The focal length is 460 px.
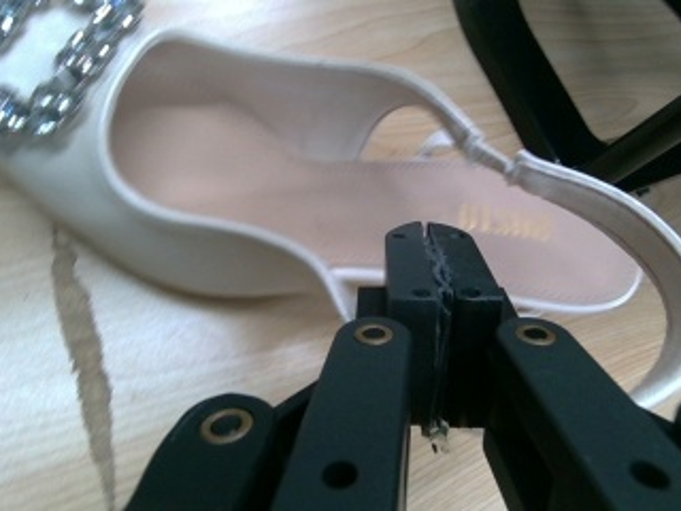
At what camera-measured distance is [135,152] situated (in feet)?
0.54

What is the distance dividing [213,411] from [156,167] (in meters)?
0.13

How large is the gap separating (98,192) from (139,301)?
0.04 metres

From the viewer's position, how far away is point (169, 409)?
0.15 metres

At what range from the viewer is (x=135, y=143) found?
164mm

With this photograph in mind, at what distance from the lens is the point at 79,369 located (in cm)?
14.7

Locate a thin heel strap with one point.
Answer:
(662, 288)

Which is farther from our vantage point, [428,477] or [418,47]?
[418,47]

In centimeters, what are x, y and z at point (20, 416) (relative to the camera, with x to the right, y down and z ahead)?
(-9.0, 4.6, 13.8)

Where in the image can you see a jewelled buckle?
(28, 64)

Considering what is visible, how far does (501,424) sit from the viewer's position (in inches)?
2.99

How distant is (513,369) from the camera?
67 mm

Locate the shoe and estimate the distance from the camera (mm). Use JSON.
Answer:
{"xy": [279, 201], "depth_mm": 177}

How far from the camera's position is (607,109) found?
272 millimetres

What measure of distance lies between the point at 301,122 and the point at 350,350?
4.95 inches

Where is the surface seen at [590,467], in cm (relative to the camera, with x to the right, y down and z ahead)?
(2.7, 2.3, 4.7)

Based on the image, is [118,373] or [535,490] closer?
[535,490]

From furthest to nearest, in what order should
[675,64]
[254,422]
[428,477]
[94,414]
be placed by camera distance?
[675,64], [428,477], [94,414], [254,422]

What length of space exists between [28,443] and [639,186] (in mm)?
288

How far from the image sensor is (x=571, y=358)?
6.7 centimetres
